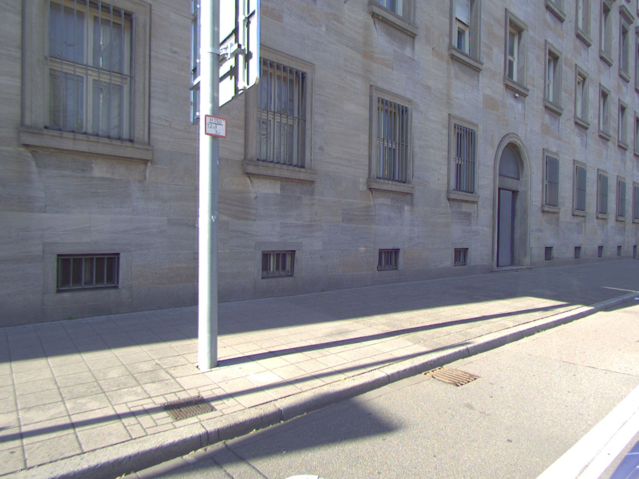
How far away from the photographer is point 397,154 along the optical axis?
1026 centimetres

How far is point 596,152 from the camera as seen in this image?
19.9m

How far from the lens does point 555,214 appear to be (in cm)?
1682

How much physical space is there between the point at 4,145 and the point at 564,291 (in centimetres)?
1140

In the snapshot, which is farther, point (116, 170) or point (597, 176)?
point (597, 176)

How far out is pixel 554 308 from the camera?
25.9ft

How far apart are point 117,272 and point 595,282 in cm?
1263

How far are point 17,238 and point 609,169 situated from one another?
24.9 meters

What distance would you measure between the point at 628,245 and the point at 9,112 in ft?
94.0

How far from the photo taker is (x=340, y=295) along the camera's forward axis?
8324 millimetres

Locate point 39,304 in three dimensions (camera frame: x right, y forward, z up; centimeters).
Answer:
(-385, 569, -86)

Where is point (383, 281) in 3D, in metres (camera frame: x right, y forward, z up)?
(1.61, 10.13, -1.02)

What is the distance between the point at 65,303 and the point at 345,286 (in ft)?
17.9

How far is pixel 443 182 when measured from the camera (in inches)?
460

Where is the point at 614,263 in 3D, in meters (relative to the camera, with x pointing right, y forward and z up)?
(13.56, 18.52, -1.07)

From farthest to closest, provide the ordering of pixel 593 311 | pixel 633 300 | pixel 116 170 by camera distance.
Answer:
pixel 633 300 > pixel 593 311 > pixel 116 170

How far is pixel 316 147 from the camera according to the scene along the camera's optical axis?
28.6ft

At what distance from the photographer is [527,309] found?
769cm

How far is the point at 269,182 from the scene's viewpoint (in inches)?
315

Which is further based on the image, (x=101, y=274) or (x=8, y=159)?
(x=101, y=274)

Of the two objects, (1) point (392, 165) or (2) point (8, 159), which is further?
(1) point (392, 165)

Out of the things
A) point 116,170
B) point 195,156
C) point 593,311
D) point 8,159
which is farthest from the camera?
point 593,311

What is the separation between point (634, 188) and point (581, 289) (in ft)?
62.4
